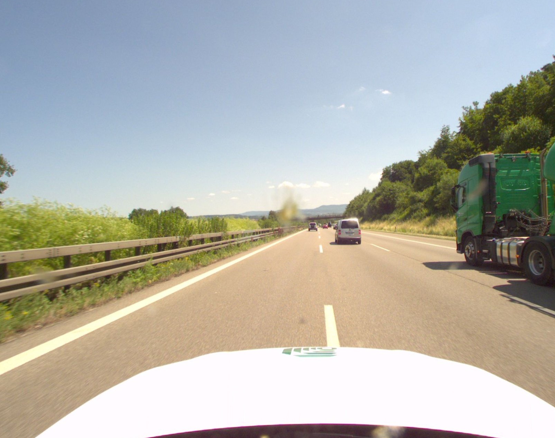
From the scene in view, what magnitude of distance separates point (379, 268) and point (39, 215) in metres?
8.94

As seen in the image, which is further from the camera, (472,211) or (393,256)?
(393,256)

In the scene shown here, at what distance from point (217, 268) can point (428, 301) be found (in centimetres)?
748

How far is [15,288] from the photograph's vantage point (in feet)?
18.4

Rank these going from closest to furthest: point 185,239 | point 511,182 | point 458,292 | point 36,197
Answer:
point 458,292, point 36,197, point 511,182, point 185,239

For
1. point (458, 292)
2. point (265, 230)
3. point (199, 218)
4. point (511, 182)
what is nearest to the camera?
point (458, 292)

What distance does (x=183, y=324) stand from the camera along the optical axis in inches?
207

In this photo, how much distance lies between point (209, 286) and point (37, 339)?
395 centimetres

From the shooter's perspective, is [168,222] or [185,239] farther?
[185,239]

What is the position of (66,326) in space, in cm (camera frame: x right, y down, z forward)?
(-316, 162, 538)

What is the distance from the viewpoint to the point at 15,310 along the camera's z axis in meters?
5.18

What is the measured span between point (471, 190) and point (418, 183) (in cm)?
5503

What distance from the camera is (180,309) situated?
244 inches

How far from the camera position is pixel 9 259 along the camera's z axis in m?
5.73

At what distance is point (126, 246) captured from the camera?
8.96 meters

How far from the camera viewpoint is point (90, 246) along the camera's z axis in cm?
757

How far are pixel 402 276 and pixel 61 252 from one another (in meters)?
8.03

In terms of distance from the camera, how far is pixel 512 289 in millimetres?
6926

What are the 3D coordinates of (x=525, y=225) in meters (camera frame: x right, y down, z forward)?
(7.22, 0.19, 9.14)

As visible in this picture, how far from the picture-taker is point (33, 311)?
17.7 feet

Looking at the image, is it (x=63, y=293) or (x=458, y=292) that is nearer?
(x=63, y=293)

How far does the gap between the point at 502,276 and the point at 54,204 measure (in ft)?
36.0

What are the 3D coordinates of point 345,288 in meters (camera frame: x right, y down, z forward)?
(1.61, 1.59, 7.72)
